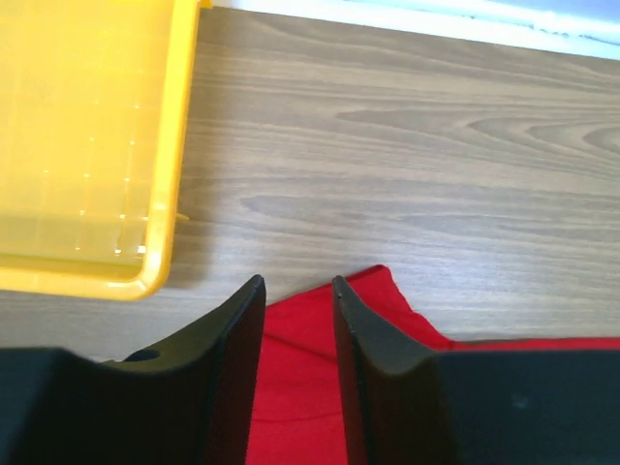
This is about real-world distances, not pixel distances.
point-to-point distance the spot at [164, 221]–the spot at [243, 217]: 7.1 cm
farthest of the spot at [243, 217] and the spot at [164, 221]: The spot at [243, 217]
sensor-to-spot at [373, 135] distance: 27.4 cm
